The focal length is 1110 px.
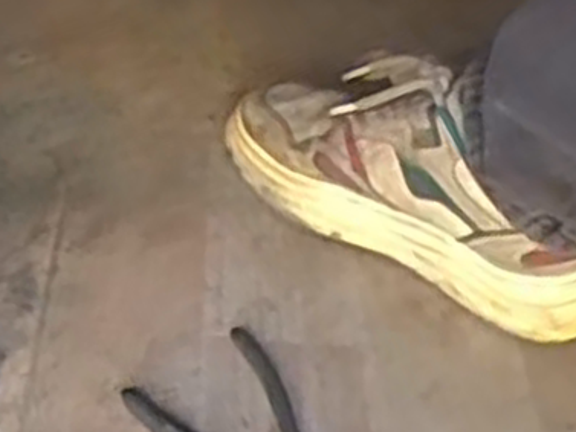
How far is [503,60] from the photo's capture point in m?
0.642

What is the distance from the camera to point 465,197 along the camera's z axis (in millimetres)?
707

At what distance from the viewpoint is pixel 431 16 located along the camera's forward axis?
1.129m

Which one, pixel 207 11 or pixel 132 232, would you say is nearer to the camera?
pixel 132 232

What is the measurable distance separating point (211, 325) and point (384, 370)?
113mm

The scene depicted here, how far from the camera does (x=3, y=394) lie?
2.171 ft

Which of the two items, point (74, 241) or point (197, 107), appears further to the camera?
point (197, 107)

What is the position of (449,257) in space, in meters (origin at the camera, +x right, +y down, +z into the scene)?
(0.106, 0.027, 0.744)

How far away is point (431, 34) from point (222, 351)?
534mm

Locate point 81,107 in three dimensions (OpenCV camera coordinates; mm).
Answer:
(-166, -87, 885)

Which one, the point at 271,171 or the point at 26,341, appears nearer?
the point at 26,341

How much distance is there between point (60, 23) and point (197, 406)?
1.484 feet

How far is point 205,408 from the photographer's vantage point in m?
0.668

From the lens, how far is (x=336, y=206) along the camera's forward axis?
0.777 metres

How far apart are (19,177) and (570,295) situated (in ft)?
1.313

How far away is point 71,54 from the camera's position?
0.942m

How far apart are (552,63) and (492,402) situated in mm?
224

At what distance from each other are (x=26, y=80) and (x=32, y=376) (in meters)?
0.316

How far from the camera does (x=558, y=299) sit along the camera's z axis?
2.357ft

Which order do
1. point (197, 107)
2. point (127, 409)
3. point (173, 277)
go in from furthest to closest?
1. point (197, 107)
2. point (173, 277)
3. point (127, 409)

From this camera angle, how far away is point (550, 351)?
0.736 meters

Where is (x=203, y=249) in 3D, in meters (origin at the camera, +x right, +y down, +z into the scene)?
(-0.059, 0.023, 0.775)

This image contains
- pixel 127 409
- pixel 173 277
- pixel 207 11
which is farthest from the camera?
pixel 207 11
